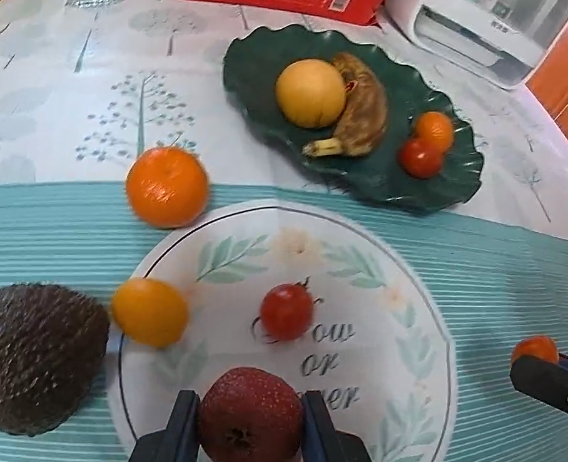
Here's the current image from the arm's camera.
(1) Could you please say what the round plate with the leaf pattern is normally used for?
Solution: Serving or holding food
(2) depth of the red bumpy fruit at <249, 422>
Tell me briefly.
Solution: Depth: 93 mm.
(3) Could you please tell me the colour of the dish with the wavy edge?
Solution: Dark green
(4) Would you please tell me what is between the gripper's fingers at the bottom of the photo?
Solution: A round, dark red fruit
